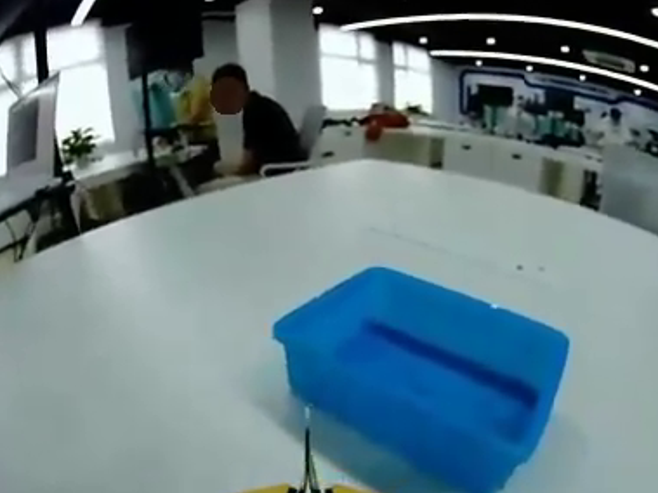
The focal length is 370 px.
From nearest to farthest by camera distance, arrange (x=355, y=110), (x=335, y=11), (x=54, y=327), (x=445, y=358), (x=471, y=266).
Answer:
1. (x=445, y=358)
2. (x=54, y=327)
3. (x=471, y=266)
4. (x=335, y=11)
5. (x=355, y=110)

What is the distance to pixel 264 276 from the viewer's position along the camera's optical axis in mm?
404

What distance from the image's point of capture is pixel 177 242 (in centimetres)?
52.7

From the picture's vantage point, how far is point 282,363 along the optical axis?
0.872 ft

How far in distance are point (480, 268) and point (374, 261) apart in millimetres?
132

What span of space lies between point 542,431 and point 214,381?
21.8 cm

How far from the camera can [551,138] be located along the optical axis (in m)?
4.343

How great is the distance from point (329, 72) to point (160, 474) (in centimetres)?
577.5

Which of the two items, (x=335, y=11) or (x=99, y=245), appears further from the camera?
(x=335, y=11)

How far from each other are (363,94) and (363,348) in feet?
19.766

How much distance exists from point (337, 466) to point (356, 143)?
10.634 ft

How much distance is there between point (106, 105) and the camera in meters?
3.552

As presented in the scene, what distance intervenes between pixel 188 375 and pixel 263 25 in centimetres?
414.2

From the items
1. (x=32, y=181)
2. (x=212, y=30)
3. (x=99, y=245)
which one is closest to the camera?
(x=99, y=245)

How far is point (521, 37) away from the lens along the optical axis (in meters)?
4.407

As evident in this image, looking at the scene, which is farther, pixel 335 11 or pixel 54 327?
pixel 335 11

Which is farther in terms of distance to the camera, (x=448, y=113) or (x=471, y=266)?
(x=448, y=113)

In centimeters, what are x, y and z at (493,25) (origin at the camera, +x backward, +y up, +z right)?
(-439.2, 343.1, 247.0)

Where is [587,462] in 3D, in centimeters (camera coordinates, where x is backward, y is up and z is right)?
(-16.1, -12.7, 17.1)

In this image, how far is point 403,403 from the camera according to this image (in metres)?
0.168

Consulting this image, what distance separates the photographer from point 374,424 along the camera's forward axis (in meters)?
0.190

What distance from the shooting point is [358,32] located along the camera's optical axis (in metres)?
5.283

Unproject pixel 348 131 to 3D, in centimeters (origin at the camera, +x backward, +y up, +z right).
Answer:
(-325.6, 106.5, 18.1)
